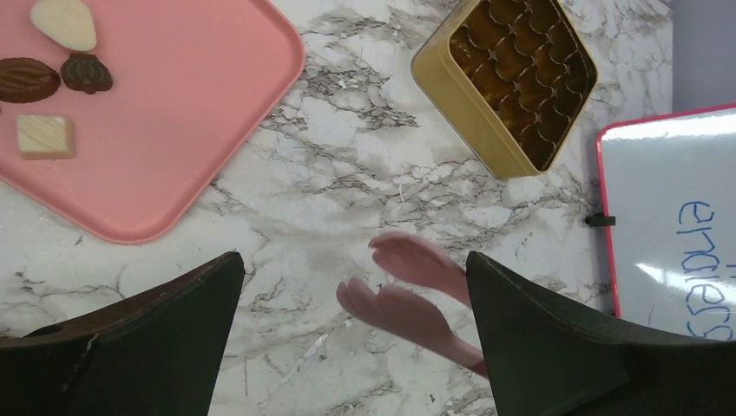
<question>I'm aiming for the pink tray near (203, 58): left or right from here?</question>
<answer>left</answer>
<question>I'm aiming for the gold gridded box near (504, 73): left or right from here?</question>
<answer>right</answer>
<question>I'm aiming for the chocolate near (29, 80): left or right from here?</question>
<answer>left</answer>
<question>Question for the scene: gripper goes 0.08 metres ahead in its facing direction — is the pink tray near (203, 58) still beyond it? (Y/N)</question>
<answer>Y</answer>
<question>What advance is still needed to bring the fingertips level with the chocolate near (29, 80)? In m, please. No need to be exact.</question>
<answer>0.13</answer>
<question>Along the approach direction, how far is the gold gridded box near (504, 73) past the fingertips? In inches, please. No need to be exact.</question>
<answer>11</answer>
